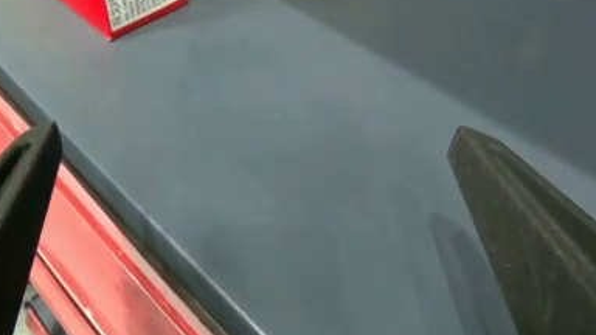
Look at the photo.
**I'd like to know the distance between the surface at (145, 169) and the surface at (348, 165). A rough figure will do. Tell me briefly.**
Around 7 cm.

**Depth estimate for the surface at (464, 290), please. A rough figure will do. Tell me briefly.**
About 17 cm from the camera.

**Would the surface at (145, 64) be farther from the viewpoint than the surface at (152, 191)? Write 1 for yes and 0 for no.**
1

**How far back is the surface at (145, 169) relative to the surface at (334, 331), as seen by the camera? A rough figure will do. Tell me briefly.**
By about 3 cm.

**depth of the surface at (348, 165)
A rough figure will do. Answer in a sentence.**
I'd say 19 cm.

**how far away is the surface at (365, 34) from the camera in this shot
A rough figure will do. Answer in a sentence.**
The surface at (365, 34) sits about 24 cm away.

